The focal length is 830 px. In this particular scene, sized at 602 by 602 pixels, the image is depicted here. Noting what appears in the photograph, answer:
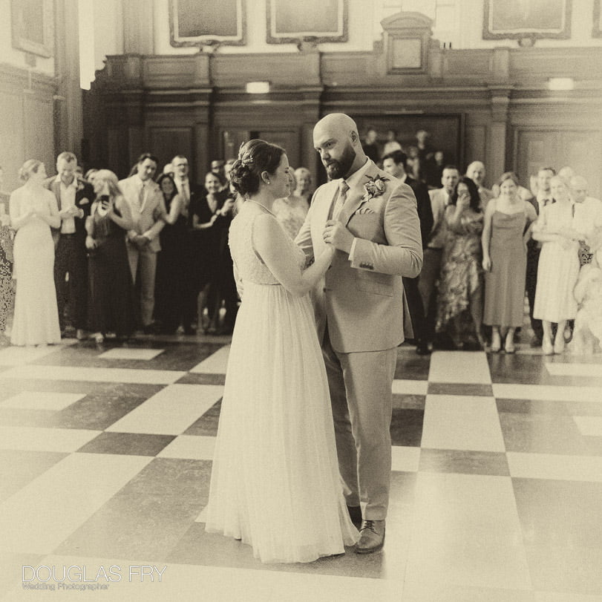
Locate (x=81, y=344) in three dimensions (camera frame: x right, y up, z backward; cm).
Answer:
(-193, -38, -723)

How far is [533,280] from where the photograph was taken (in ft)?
24.4

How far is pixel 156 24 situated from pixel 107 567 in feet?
34.5

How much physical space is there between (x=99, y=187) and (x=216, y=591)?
16.6ft

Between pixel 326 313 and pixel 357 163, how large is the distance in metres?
0.56

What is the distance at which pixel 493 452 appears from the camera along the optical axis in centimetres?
417

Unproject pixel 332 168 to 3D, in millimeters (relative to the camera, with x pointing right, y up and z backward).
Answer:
(108, 458, -2859)

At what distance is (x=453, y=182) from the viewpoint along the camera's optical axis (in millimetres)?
7113

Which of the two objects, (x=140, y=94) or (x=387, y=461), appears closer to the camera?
(x=387, y=461)

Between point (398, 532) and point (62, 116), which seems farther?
point (62, 116)

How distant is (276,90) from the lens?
37.2ft

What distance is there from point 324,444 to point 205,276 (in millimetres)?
5024

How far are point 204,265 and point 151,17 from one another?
5.85 meters

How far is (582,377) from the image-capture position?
19.8 feet

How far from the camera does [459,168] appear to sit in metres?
11.2

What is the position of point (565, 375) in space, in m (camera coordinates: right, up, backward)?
(1.95, -0.55, -6.07)

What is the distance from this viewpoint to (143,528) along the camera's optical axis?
10.5ft

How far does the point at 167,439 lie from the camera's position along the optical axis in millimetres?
4395

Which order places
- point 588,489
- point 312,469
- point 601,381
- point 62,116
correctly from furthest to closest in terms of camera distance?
point 62,116 → point 601,381 → point 588,489 → point 312,469

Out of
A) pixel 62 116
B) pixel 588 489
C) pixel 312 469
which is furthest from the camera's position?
pixel 62 116

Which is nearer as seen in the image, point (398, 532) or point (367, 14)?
point (398, 532)

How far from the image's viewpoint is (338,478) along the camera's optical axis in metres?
2.99

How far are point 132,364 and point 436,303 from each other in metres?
2.59
